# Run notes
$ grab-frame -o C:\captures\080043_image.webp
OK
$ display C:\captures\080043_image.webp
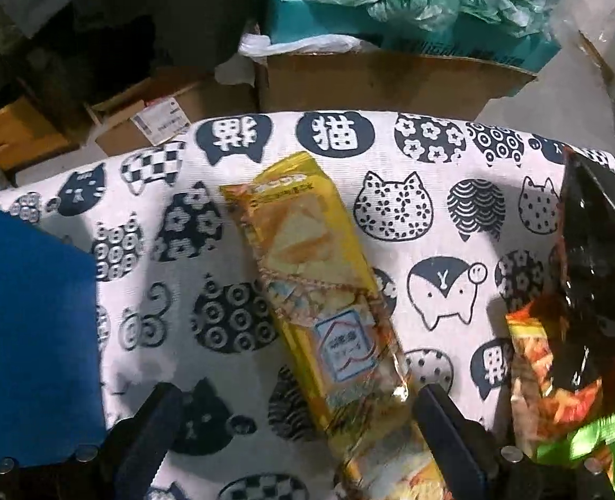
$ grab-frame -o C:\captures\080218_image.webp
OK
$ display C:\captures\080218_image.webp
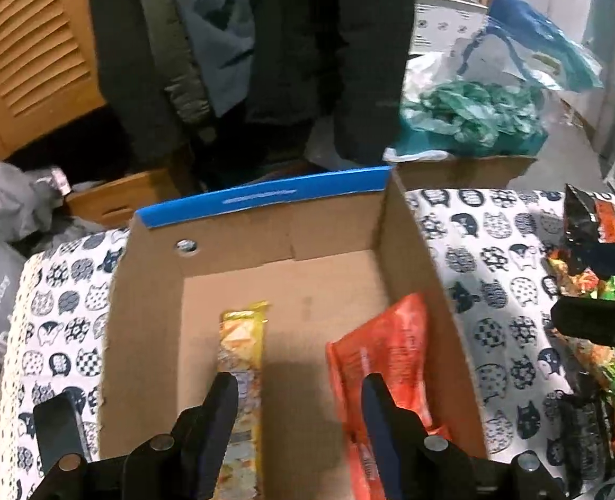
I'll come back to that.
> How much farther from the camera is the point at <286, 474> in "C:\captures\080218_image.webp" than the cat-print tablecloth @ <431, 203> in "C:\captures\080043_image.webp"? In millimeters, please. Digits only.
60
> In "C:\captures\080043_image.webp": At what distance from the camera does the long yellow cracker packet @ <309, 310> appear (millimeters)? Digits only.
113
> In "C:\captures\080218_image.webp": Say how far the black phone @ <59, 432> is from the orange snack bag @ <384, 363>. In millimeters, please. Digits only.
349
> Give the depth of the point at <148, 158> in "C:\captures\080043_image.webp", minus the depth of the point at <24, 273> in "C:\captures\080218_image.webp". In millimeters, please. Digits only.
-199
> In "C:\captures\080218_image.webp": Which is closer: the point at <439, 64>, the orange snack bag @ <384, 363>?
orange snack bag @ <384, 363>
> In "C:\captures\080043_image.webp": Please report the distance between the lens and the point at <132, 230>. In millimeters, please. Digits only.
149
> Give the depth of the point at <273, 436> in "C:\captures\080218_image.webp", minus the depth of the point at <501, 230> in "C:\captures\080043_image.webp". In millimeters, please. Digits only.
77
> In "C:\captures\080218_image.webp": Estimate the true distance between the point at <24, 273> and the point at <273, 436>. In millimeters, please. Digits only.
436
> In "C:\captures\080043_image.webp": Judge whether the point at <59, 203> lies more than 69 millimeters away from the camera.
Yes.
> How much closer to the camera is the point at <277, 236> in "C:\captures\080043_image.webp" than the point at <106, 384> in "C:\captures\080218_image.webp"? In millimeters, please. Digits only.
51
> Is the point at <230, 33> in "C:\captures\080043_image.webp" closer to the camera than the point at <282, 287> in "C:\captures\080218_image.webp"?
Yes.
